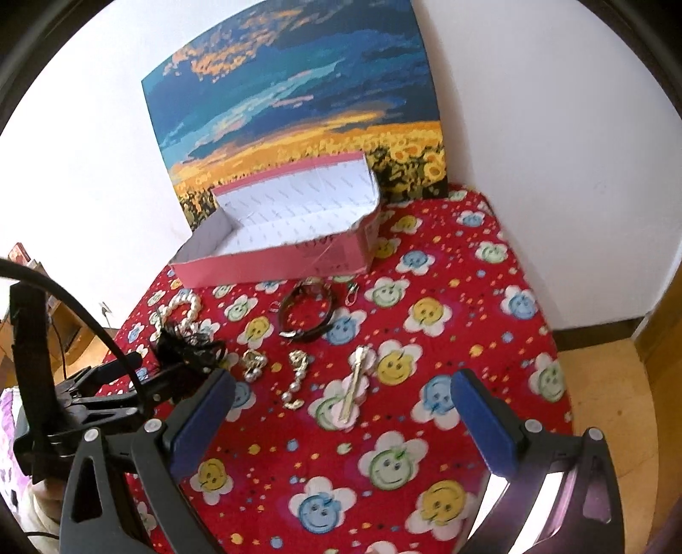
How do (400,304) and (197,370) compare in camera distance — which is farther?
(400,304)

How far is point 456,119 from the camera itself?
0.305 m

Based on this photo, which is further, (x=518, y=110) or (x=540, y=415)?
(x=518, y=110)

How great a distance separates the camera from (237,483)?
0.137 m

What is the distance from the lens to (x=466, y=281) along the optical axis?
22.1 cm

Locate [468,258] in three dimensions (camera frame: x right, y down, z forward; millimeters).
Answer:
(128, -38, 242)

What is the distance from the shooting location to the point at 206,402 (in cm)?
7.9

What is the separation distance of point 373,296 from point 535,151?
0.383 metres

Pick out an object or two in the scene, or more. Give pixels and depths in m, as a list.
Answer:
- sunflower-field painting (298, 115): 0.306 m

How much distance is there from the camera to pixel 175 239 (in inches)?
22.19

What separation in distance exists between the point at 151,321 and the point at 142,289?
2.114 ft

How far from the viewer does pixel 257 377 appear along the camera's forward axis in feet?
0.669

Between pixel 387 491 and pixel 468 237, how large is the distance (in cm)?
26.0

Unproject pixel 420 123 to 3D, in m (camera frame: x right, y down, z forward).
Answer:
(0.106, -0.233, 0.287)

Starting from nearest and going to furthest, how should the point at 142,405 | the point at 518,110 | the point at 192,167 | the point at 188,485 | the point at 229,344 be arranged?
the point at 142,405, the point at 188,485, the point at 229,344, the point at 518,110, the point at 192,167

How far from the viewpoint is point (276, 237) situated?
0.363 m

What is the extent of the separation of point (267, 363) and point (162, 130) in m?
0.475

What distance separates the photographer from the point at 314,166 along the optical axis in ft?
1.107
